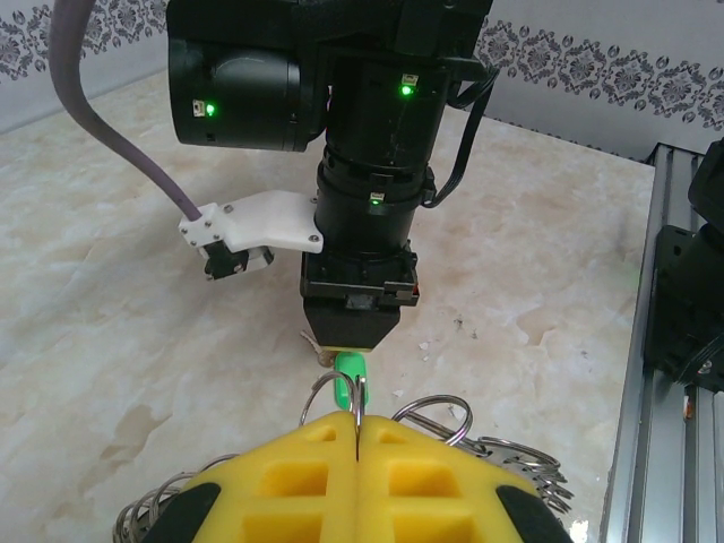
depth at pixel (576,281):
407 mm
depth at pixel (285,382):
316 mm
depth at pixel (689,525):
265 mm
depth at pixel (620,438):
301 mm
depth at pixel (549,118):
660 mm
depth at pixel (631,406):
319 mm
